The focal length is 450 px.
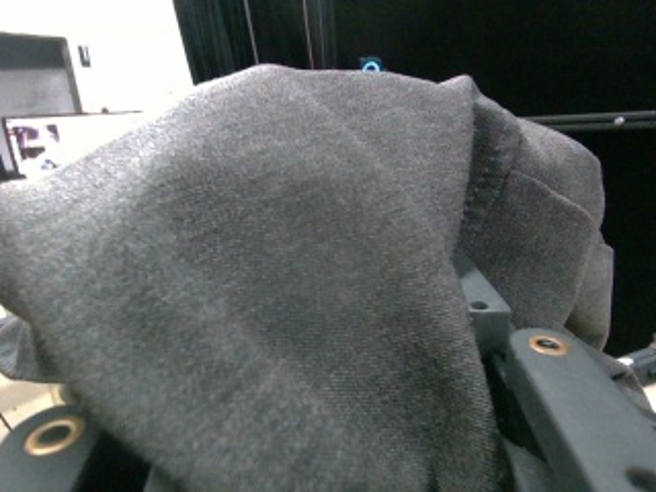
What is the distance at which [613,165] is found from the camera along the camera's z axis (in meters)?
1.172

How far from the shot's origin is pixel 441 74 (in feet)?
4.500

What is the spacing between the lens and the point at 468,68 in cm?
132.2

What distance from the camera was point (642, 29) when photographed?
108.4 cm

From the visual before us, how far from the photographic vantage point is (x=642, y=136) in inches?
44.44

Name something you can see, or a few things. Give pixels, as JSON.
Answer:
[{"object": "grey cloth", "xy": [275, 288]}]

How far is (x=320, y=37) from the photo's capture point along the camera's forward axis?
151.7 centimetres

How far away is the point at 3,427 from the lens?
47.52 inches

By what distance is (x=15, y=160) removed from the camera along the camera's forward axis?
4.859 feet
